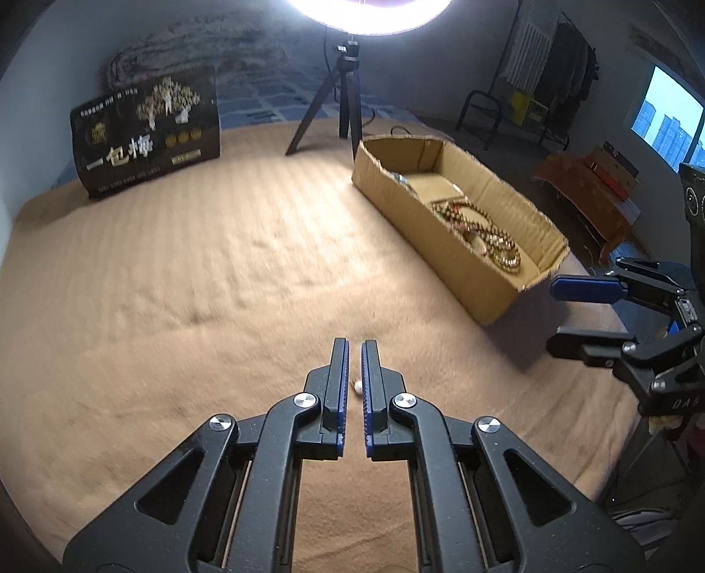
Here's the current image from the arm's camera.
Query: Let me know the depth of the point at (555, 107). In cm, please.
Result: The camera is 149.3 cm from the point at (555, 107).
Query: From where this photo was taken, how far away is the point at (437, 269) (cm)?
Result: The point at (437, 269) sits about 26.4 cm away.
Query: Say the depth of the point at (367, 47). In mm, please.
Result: The point at (367, 47) sits about 1218 mm away.
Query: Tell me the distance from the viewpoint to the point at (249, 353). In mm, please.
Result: Depth: 187 mm.
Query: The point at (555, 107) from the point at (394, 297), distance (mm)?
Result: Somewhere around 2603 mm.
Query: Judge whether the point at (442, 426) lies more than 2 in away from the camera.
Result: yes
